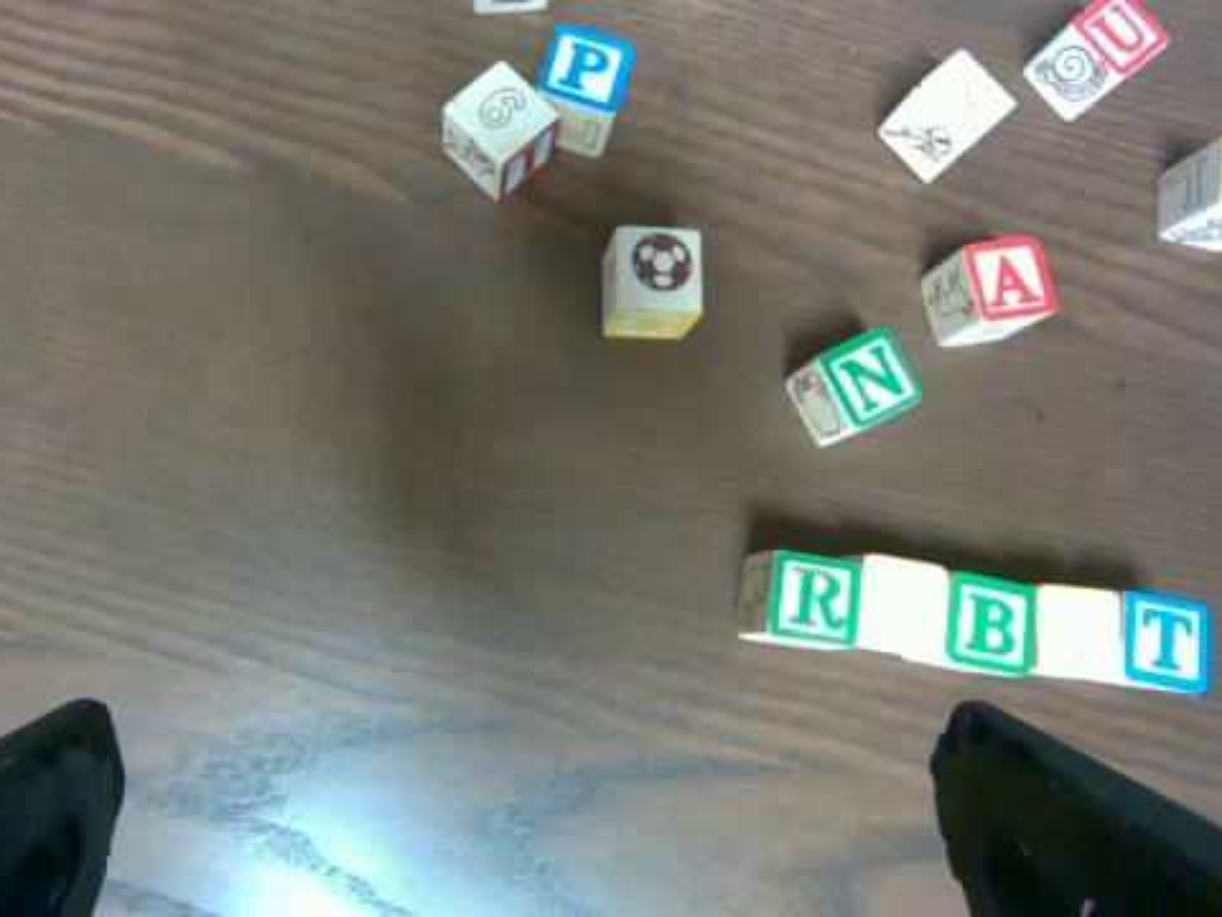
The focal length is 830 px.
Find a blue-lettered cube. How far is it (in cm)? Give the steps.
Location: (591, 59)
Endpoints: (540, 78), (621, 103)
Span in the image = √((621 - 540)² + (103 - 78)²) = 85 px
Physical span ≈ 3.0 cm
Distance from the camera = focal length × physical span / span in the image = 830 × 3.0 / 85 = 29.3 cm
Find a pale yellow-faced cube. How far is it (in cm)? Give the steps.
Location: (653, 255)
Endpoints: (653, 227), (653, 337)
Span in the image = 337 - 227 = 110 px
Physical span ≈ 3.8 cm
Distance from the camera = focal length × physical span / span in the image = 830 × 3.8 / 110 = 28.7 cm
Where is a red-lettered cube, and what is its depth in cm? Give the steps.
Location: (986, 291)
Endpoints: (973, 246), (1001, 336)
Span in the image = √((1001 - 973)² + (336 - 246)²) = 94 px
Physical span ≈ 3.4 cm
Distance from the camera = focal length × physical span / span in the image = 830 × 3.4 / 94 = 30.0 cm
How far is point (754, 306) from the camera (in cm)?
31.6
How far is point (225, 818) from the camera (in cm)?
26.7
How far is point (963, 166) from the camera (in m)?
0.336
